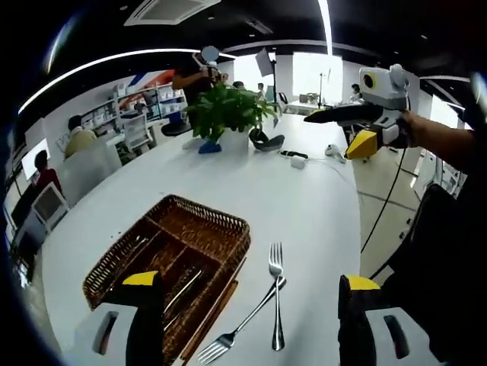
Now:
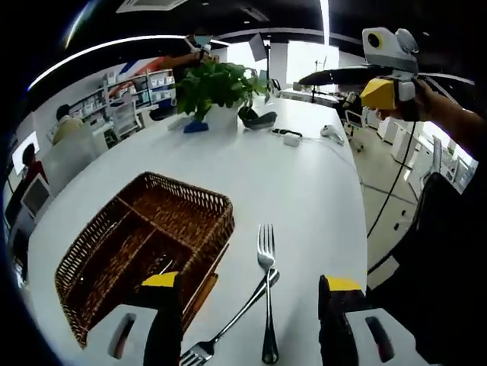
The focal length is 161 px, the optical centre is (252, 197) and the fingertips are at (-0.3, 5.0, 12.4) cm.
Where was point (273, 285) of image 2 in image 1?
[281, 289]
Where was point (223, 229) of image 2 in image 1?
[242, 246]
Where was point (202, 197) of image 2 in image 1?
[223, 219]
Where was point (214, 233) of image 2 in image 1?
[236, 249]
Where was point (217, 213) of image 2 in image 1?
[235, 233]
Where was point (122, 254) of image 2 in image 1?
[154, 266]
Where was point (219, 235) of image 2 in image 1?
[239, 251]
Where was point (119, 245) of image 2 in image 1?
[149, 259]
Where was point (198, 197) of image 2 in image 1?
[219, 219]
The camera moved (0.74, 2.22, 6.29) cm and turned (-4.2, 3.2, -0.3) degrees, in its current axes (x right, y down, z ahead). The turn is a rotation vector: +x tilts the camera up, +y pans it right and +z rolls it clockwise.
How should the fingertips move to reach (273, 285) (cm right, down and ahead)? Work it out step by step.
In image 1: (281, 289)
Lens distortion: too large to triangulate
Depth by eye ≈ 19.3 cm
Right of the camera ≈ 2.9 cm
Down from the camera ≈ 11.9 cm
From the fingertips = (right, down, depth) − fingertips = (2.9, 11.9, 19.3) − (-0.3, 5.0, 12.4) = (3.2, 6.9, 6.9) cm
Would the fingertips close on that exact spot? no
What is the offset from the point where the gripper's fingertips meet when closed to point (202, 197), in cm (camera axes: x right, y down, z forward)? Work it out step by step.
In image 1: (223, 219)
Lens distortion: too large to triangulate
Depth by eye ≈ 27.2 cm
Right of the camera ≈ -8.8 cm
Down from the camera ≈ -0.1 cm
From the fingertips = (right, down, depth) − fingertips = (-8.8, -0.1, 27.2) − (-0.3, 5.0, 12.4) = (-8.5, -5.1, 14.8) cm
Would the fingertips close on that exact spot? no
